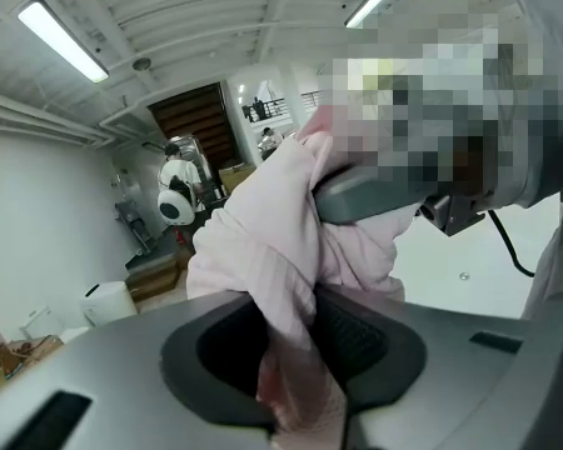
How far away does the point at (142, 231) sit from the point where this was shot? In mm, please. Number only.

3224

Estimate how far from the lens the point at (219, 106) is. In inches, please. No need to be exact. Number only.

120

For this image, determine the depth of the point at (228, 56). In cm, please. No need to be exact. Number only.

215

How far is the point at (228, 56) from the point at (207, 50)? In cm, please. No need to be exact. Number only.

43

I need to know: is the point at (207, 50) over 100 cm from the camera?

yep

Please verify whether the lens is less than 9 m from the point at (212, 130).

yep

